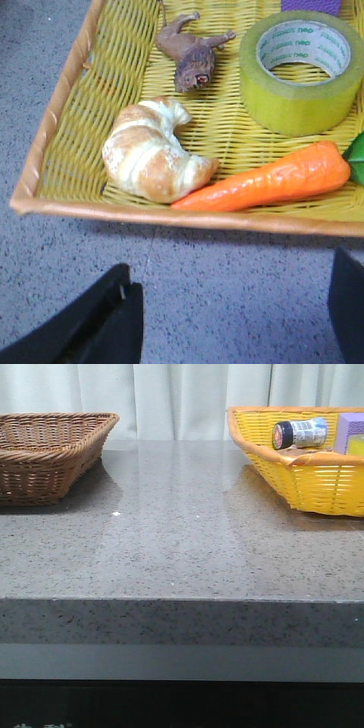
To center on the yellow basket @ (212,220), the arm must translate left.
I can touch the tape @ (303,72) with my fingertips by moving 3 inches to the right, 1 inch up and 12 inches forward.
Along the gripper's pointing direction, the yellow basket @ (212,220) lies ahead of the fingertips by 5 inches.
